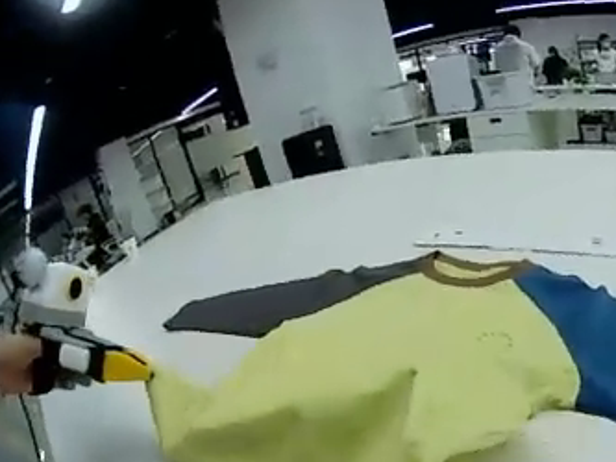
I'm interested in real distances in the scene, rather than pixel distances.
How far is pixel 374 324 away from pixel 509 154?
0.776 metres

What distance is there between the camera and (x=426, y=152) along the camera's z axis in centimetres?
335.5

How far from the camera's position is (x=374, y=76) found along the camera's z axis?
3056 millimetres

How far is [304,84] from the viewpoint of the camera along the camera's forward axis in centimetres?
290.5

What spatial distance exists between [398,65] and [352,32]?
1.890ft

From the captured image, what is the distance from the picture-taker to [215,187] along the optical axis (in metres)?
6.515

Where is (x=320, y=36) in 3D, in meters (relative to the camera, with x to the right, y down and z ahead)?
(-0.012, -1.479, 2.710)

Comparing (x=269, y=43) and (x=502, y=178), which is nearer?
(x=502, y=178)

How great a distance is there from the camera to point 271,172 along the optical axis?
3467mm

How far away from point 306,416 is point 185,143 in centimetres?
659.3

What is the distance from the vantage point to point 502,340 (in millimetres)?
287

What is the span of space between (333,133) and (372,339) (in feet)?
8.356

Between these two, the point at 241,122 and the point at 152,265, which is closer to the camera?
the point at 152,265

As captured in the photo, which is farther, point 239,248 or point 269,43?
point 269,43

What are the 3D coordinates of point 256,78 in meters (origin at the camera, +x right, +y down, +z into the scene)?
(-0.517, -1.324, 3.210)

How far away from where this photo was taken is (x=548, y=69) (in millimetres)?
4371

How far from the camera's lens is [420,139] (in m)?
3.331

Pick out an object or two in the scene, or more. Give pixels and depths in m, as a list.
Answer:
- thin white strip (528, 244): 0.439 m
